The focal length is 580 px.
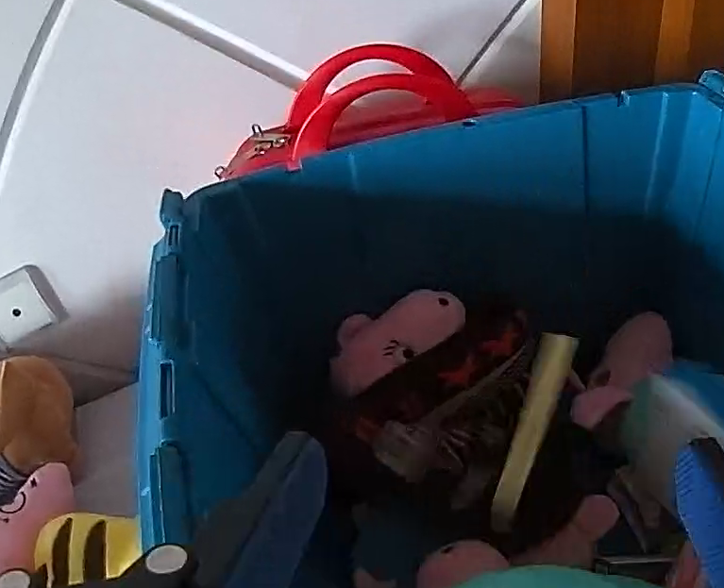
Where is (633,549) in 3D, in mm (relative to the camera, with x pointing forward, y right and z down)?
(347, 183, 183)

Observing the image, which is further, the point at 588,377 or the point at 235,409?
the point at 588,377

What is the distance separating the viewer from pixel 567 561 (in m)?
0.34

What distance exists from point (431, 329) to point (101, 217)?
1.238ft

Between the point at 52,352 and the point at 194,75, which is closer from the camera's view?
the point at 194,75

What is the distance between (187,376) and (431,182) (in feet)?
0.69

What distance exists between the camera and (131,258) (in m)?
0.60

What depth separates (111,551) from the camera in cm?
37.9

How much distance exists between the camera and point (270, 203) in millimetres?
373

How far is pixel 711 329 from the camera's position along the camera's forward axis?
40.8cm

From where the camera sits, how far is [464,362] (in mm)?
393

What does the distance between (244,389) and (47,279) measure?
0.39 metres

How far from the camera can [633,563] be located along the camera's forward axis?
12.67 inches

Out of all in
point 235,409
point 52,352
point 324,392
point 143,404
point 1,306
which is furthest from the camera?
point 52,352

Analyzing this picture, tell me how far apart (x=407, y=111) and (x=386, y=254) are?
141 mm

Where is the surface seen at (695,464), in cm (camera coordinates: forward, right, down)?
(9.4, 6.2, 3.3)

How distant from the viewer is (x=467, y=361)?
1.290 ft

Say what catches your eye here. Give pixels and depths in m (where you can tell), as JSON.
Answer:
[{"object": "yellow box", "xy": [532, 428]}, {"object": "plush toys", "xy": [403, 327], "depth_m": 0.407}, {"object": "bin", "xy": [686, 219], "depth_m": 0.411}]
